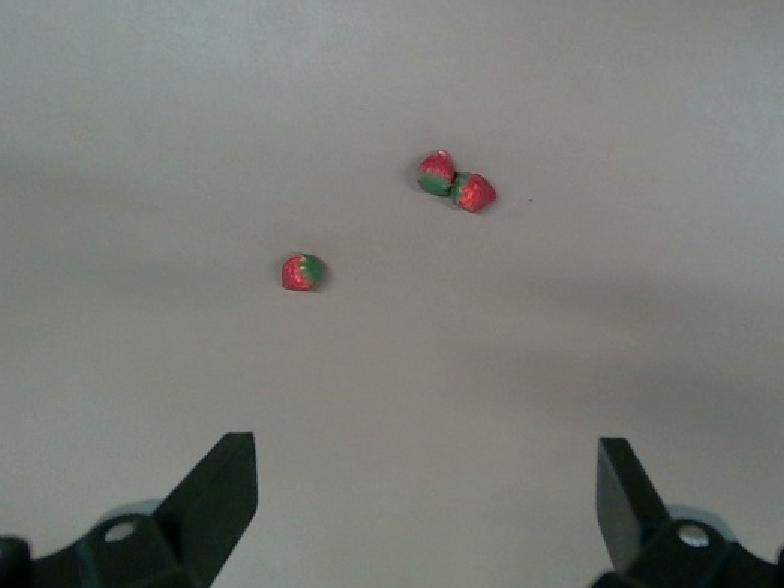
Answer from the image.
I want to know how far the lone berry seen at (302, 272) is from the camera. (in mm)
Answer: ~494 millimetres
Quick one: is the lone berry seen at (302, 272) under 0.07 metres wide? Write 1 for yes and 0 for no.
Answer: 1
